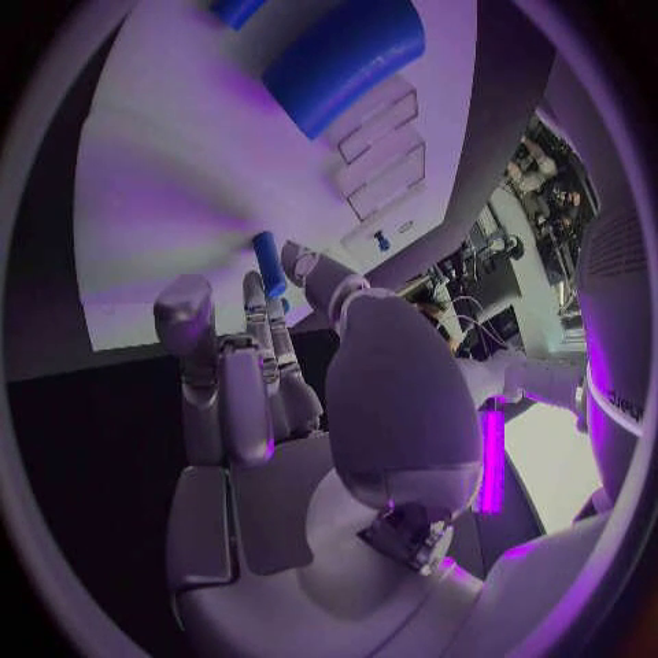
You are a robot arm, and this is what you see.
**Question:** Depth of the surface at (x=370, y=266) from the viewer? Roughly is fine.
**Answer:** 0.33 metres

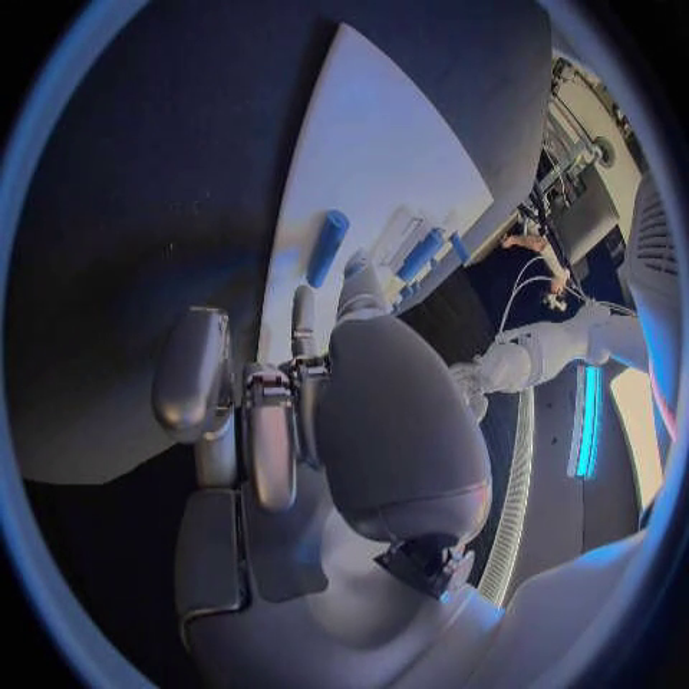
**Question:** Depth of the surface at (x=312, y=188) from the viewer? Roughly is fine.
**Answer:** 0.09 metres

